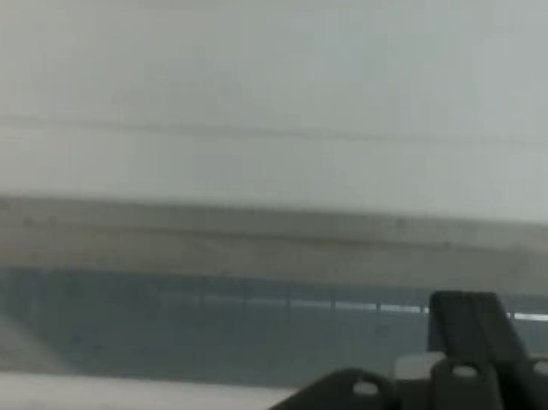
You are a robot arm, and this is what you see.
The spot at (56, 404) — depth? Relative to the camera, the spot at (56, 404) sits at a depth of 223mm.
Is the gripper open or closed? The gripper looks closed.
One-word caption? Gripper
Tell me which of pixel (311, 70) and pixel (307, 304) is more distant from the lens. Of pixel (311, 70) and pixel (307, 304), the one sitting further away is pixel (307, 304).
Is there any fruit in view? No, no fruit.
